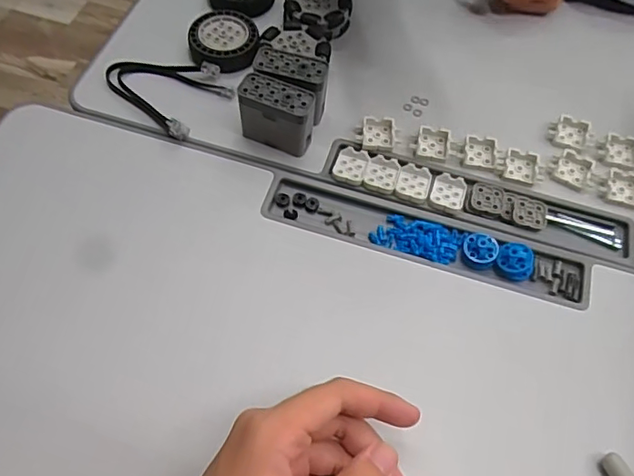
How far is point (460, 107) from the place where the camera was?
0.458 m

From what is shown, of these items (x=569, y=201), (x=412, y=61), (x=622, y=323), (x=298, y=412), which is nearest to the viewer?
(x=298, y=412)

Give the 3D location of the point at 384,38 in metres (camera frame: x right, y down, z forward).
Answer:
(0.063, -0.185, 0.494)

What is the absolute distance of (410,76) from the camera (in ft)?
1.558

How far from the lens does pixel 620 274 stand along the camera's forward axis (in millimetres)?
381

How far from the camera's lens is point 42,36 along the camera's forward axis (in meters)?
1.318

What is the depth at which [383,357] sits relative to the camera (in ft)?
1.187

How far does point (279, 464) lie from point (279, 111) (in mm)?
239

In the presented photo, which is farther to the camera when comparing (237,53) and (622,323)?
(237,53)

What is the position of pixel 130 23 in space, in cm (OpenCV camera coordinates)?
(-16.8, -19.4, 47.9)

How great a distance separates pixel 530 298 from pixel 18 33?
136.5 centimetres

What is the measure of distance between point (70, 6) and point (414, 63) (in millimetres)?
1201

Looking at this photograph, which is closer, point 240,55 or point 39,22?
point 240,55

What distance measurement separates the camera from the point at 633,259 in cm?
39.5

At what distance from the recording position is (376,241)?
0.392m

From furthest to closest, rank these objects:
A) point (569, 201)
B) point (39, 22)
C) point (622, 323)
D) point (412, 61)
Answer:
point (39, 22) → point (412, 61) → point (569, 201) → point (622, 323)

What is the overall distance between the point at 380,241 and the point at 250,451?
0.187m

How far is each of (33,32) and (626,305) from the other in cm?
141.1

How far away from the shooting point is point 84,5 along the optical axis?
133.6cm

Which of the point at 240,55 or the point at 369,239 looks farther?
the point at 240,55

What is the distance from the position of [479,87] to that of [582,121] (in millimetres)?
90

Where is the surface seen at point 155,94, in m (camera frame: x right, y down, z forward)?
(-0.133, -0.118, 0.438)

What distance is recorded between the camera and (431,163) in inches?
16.72
